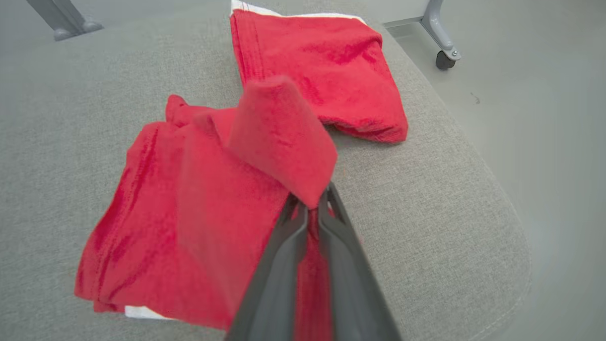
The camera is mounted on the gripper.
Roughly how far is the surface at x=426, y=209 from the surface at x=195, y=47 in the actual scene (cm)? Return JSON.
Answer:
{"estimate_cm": 31.3}
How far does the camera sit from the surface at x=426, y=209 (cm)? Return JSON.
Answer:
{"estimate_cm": 22.2}
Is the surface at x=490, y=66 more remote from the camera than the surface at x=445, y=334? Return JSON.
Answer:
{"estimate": true}
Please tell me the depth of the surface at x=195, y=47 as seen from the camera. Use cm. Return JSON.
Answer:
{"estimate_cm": 29.7}
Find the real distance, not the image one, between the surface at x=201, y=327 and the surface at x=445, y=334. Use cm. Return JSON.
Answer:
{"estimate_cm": 18.1}
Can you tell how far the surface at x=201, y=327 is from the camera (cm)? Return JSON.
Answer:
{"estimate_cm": 18.2}
